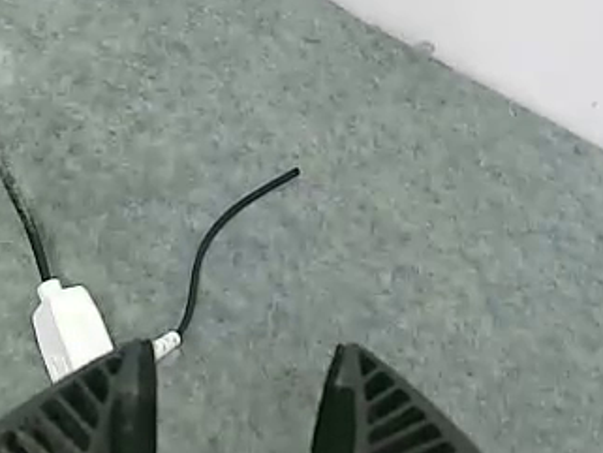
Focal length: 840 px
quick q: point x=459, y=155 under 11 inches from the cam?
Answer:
no
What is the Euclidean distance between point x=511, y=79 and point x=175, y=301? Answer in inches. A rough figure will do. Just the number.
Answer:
12
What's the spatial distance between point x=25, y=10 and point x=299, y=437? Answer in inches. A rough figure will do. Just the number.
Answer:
10
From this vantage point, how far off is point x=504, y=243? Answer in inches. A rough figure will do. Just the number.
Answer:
21
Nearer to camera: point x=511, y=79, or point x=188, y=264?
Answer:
point x=188, y=264
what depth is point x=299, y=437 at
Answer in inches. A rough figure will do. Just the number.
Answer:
16
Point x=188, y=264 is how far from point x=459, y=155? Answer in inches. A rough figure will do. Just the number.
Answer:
8
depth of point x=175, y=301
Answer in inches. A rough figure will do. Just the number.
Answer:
16
